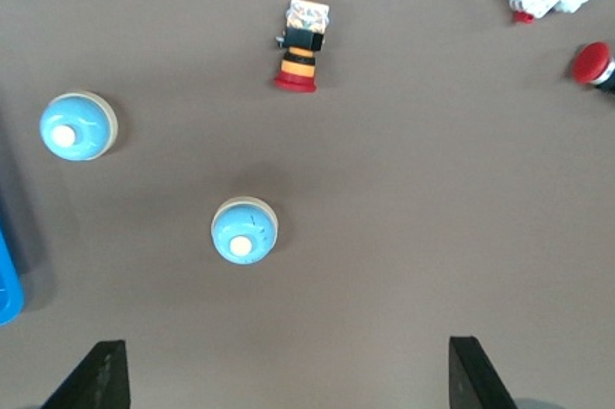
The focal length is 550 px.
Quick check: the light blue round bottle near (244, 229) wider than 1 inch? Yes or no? yes
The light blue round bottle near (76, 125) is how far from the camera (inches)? approx. 18.4 inches
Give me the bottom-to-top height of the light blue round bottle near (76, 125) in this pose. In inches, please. approx. 1.7 inches
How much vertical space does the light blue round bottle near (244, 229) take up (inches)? approx. 1.6 inches
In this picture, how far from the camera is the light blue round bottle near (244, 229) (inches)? approx. 19.7 inches
